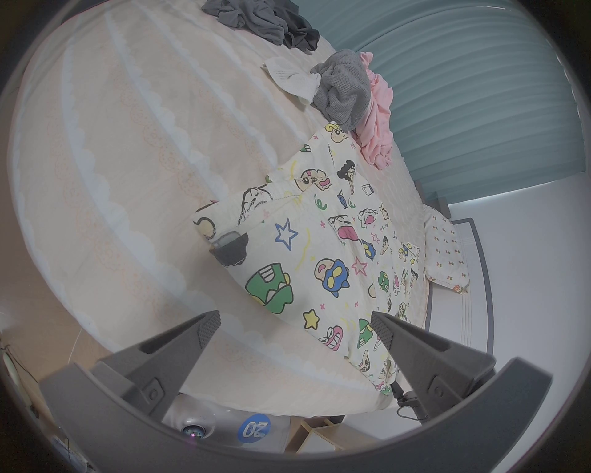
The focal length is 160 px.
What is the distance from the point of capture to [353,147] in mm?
258

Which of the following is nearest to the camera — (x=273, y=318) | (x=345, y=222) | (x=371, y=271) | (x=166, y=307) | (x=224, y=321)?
(x=166, y=307)

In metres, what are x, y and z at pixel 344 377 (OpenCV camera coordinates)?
(0.079, 0.222, 0.193)

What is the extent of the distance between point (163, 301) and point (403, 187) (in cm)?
91.5

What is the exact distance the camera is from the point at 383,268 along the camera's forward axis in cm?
32.7

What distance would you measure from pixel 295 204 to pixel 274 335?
12.7cm

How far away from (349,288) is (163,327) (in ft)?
0.65

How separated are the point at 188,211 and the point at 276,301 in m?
0.10

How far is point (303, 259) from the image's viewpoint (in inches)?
6.06

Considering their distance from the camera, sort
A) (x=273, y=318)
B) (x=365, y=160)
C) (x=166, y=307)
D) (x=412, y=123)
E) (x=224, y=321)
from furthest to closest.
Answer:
1. (x=412, y=123)
2. (x=365, y=160)
3. (x=273, y=318)
4. (x=224, y=321)
5. (x=166, y=307)

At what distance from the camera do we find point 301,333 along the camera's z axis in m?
0.15

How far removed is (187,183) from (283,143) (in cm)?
13.0

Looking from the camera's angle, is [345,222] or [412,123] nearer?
[345,222]

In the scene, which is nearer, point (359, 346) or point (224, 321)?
point (224, 321)

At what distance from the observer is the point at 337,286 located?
0.604 feet

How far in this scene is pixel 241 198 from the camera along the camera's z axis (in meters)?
0.12

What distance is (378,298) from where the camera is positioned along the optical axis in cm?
28.5

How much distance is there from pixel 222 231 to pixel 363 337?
9.69 inches

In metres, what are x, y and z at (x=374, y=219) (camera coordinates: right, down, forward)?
(0.156, -0.033, 0.294)

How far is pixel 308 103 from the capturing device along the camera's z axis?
8.31 inches

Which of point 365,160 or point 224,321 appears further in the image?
point 365,160

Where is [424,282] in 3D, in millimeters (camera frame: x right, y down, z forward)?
(738, 264, 739)

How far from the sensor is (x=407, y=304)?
414 millimetres
